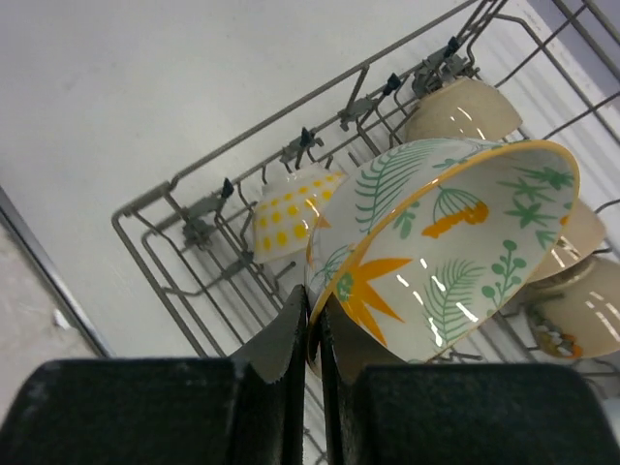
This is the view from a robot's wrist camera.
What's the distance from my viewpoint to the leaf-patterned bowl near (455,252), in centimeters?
18.6 centimeters, roughly.
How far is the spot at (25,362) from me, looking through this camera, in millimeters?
It's 365 millimeters away.
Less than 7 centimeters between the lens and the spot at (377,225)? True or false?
False
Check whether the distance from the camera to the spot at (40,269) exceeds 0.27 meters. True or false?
True
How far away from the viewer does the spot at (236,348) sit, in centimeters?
Close to 39.8 centimeters.
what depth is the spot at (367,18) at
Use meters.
Roughly 0.494 meters from the viewpoint.
